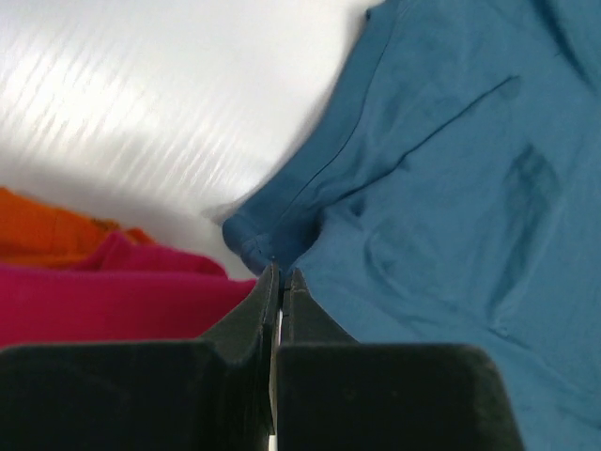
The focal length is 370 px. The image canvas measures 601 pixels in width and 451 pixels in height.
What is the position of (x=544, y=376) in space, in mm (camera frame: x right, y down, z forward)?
(251, 152, 378)

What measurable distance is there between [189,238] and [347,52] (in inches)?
5.71

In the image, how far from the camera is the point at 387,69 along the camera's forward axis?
0.234m

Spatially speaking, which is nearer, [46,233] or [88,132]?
[46,233]

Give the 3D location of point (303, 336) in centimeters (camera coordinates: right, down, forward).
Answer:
(0.0, 2.3, 8.0)

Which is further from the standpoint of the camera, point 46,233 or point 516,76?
point 516,76

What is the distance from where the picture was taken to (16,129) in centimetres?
15.6

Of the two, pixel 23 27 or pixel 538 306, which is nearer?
pixel 23 27

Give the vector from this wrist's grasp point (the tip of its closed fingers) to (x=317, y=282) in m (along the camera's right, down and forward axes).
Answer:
(0.015, 0.013, 0.076)

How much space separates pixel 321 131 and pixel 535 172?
0.219 metres

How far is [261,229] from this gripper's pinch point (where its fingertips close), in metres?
0.068

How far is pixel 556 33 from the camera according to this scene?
0.299 meters

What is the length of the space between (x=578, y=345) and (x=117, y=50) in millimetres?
500

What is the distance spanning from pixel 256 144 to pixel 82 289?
0.120 meters

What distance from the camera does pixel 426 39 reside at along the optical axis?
0.243 meters

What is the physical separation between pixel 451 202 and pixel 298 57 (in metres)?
0.157

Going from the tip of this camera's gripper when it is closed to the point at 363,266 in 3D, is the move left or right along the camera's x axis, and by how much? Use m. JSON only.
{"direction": "right", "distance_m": 0.047}

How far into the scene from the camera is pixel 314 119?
0.219m

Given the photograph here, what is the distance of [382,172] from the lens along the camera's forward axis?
247 millimetres

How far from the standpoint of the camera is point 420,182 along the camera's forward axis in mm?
263

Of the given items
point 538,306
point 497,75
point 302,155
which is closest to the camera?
point 302,155

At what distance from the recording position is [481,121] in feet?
0.924

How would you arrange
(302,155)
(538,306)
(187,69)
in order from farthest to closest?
(538,306), (302,155), (187,69)

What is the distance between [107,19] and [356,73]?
0.445ft

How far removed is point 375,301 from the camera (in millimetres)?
257

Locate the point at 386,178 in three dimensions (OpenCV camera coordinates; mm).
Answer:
(56, -35, 248)

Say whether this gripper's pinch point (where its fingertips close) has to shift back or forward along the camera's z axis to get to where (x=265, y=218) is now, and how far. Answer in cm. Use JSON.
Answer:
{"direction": "forward", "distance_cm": 6.4}
